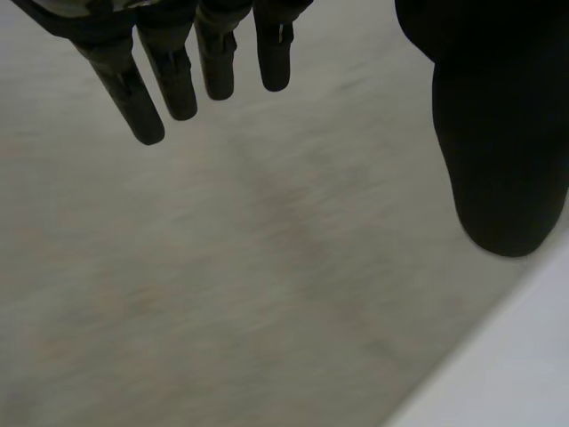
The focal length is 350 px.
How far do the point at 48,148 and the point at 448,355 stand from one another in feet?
2.617

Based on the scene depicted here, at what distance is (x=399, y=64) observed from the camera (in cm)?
80.9

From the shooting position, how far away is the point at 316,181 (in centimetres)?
67.8

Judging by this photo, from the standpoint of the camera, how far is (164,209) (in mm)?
594

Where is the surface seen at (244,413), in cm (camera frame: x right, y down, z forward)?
(-6.5, 30.8, 54.3)

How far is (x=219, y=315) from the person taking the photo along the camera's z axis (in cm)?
57.2

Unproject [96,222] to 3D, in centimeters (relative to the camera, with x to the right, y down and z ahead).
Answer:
(-30.6, 1.0, 56.3)

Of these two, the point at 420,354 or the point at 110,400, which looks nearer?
the point at 110,400

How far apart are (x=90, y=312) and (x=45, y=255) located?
4.42 inches

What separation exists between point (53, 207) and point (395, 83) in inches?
28.54

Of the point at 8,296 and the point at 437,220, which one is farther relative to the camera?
the point at 437,220

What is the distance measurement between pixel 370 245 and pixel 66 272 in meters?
0.520

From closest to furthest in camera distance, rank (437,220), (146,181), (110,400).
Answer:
1. (110,400)
2. (146,181)
3. (437,220)

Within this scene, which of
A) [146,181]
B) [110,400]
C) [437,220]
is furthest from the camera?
[437,220]

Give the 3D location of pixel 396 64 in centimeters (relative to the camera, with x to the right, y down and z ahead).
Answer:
(25.7, -35.4, 80.7)

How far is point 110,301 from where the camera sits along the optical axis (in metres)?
0.539

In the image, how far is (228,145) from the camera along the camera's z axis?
654 millimetres

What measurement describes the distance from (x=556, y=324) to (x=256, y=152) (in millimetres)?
582

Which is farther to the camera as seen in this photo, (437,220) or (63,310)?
(437,220)

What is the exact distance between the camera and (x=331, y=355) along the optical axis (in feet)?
1.963

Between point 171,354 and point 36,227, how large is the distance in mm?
290

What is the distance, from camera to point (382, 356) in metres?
0.620

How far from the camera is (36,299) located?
0.516 metres
